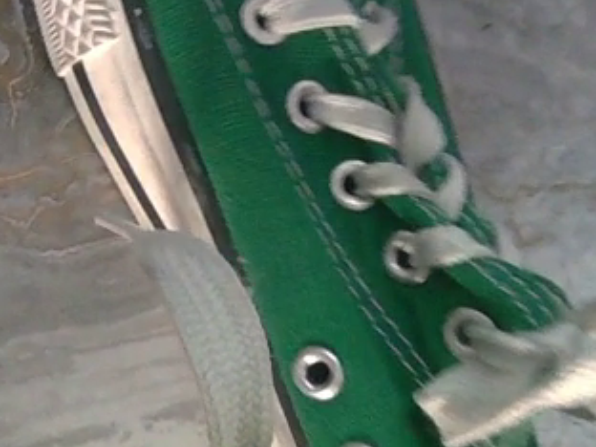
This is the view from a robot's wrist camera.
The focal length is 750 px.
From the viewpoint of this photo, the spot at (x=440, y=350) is 13.6 cm away.
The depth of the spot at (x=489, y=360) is 12.9 cm.
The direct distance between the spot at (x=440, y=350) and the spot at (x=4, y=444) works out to 7.9 cm.
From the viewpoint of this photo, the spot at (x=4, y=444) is 12.7 cm away.
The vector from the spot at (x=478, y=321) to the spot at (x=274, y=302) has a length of 3.5 cm.
